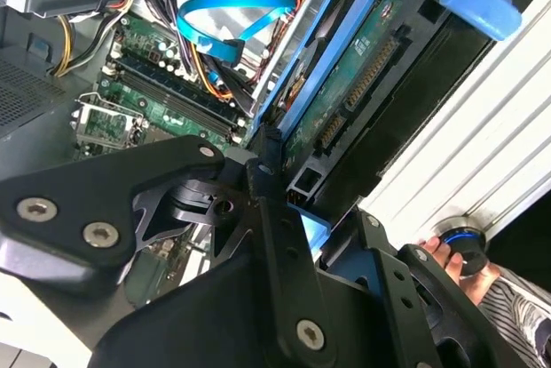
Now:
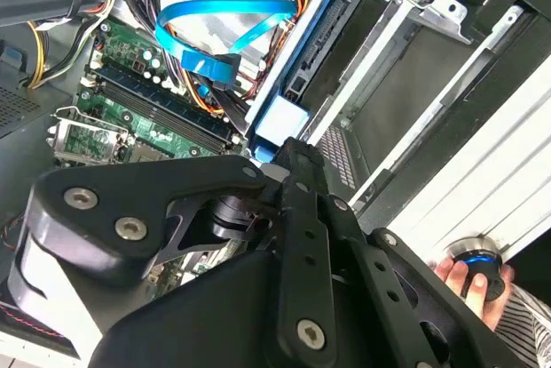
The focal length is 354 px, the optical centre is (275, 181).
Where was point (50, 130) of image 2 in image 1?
[73, 114]
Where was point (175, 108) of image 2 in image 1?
[186, 93]
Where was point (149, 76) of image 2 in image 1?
[163, 64]
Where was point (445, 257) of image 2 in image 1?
[433, 236]
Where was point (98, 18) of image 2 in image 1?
[119, 12]
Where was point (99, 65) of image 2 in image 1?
[119, 55]
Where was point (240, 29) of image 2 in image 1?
[245, 22]
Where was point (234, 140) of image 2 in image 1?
[240, 123]
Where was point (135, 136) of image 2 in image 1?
[149, 121]
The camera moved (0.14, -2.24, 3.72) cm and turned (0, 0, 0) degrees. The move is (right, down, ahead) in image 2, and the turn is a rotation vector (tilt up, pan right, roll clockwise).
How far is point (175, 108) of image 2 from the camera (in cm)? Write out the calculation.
Same point in image 1: (186, 93)
Lens distortion: small
Corrected for the turn = (186, 93) rotated by (0, 0, 0) degrees = (186, 93)
Shift in y = 93 - 108 = -15 px
Pixels from centre = 93 - 181 = -88 px
Depth = (focal length * move down - pixels from centre * move ahead) / shift = (354 * (-2.24) - (-88) * 3.72) / (-15) = (-792.96 - (-327.36)) / (-15) = -465.6 / (-15) = 31.0 cm
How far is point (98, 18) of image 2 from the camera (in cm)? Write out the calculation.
Same point in image 1: (119, 12)
Lens distortion: small
Corrected for the turn = (119, 12) rotated by (0, 0, 0) degrees = (119, 12)
Shift in x = 119 - 98 = 21 px
Pixels from centre = 119 - 275 = -156 px
Depth = (focal length * move right - pixels from centre * move ahead) / shift = (354 * 0.14 - (-156) * 3.72) / 21 = (49.56 - (-580.32)) / 21 = 629.88 / 21 = 30.0 cm
